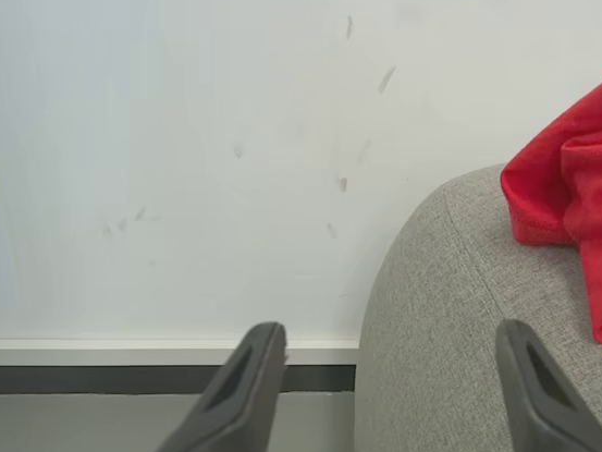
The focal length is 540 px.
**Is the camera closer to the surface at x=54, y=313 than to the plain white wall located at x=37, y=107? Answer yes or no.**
No.

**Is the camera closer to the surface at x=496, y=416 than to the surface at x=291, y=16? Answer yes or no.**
Yes.

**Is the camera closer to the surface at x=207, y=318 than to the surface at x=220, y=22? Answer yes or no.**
No.

